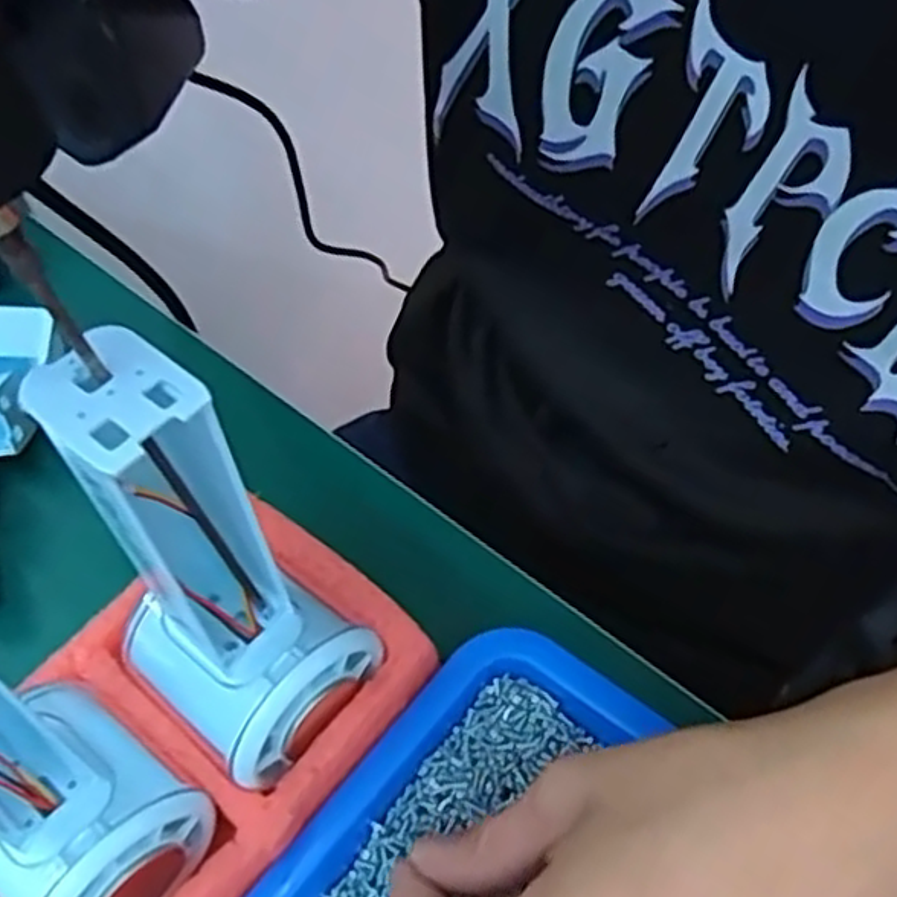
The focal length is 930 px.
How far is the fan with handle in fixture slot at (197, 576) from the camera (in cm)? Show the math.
Endpoints: (45, 363), (307, 748)
Actual size ≈ 11.7 cm
Size in pixels = √((307 − 45)² + (748 − 363)²) = 466 px
Depth = focal length × actual size / size in pixels = 930 × 11.7 / 466 = 23.3 cm
